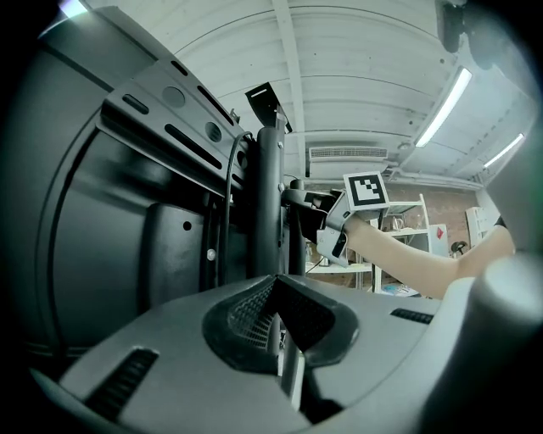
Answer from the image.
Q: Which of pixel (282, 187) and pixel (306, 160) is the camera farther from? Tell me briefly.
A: Pixel (306, 160), by depth.
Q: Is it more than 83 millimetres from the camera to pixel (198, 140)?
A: yes
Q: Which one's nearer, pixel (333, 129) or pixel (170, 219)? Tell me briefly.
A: Pixel (170, 219) is closer.
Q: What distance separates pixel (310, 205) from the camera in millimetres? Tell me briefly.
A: Around 215 millimetres.
